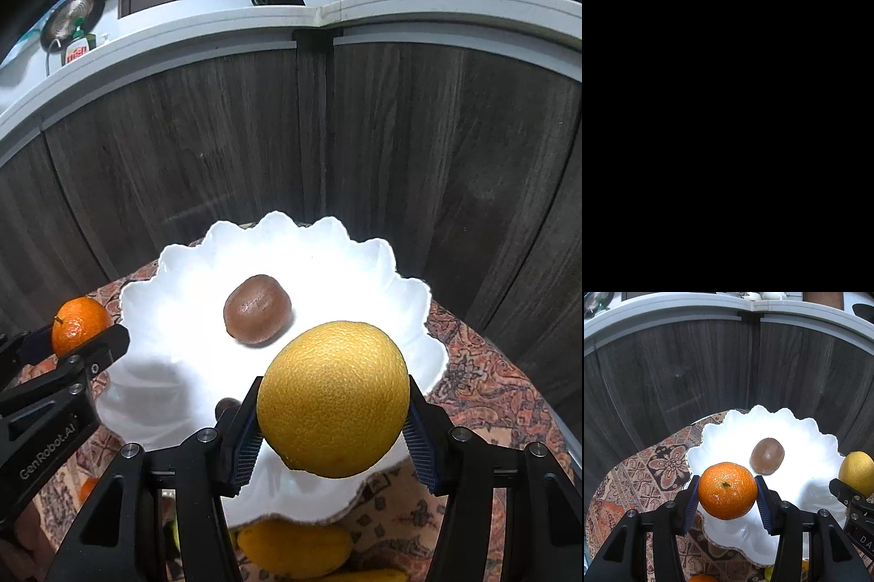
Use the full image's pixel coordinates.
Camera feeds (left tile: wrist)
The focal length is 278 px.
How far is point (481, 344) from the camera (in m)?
0.243
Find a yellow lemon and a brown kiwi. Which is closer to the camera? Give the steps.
Yellow lemon: pixel (333, 398), depth ≈ 7.7 cm
Brown kiwi: pixel (257, 309), depth ≈ 22.6 cm
Depths: 7.7 < 22.6
Closer: yellow lemon
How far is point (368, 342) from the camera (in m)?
0.090
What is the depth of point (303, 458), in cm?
7.5
